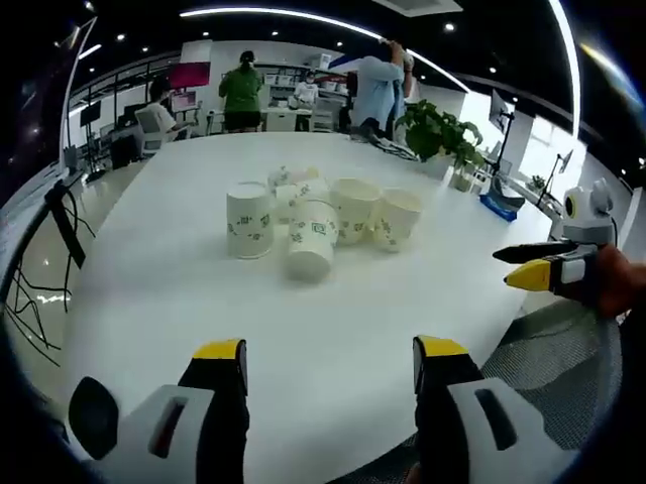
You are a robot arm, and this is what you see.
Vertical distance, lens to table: 19.8 cm
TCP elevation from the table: 8.2 cm
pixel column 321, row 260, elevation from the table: 3.9 cm
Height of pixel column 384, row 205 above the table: 7.3 cm
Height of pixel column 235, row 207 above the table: 7.1 cm
